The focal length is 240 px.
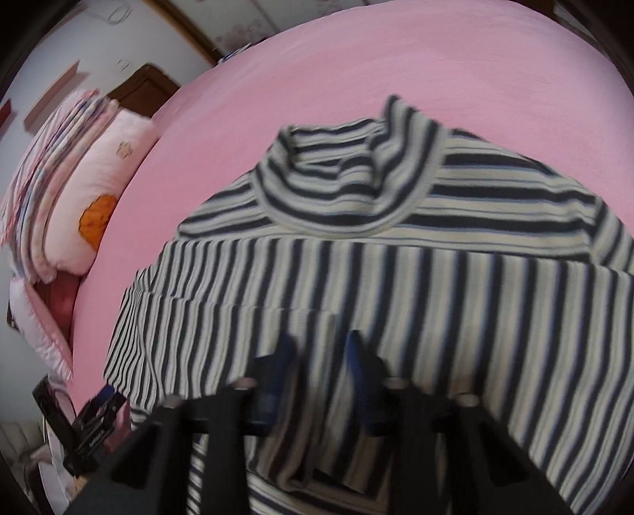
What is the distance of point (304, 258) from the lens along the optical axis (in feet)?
0.444

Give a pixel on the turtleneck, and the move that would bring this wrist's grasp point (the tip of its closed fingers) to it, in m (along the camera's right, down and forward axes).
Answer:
(396,277), offset (0.036, -0.035, -0.020)

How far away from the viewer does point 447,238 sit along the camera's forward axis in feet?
0.338

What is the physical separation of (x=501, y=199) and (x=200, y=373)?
205mm

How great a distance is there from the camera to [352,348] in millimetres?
99

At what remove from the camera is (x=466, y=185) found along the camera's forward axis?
0.332ft

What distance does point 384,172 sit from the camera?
0.128 meters

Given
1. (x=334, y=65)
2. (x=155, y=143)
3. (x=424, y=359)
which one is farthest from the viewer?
(x=155, y=143)

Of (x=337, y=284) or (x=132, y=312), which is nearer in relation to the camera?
(x=337, y=284)

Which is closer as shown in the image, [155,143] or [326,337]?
[326,337]

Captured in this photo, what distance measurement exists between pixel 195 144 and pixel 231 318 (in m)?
0.387

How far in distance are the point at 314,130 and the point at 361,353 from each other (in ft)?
0.559

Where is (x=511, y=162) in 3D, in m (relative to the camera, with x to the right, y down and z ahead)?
(0.103, -0.059, 0.088)

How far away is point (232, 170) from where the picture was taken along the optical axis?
0.237 meters

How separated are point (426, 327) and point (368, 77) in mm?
266

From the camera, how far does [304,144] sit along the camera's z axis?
6.68 inches

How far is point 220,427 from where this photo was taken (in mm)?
54

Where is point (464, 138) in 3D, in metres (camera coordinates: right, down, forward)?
(0.081, -0.075, 0.100)
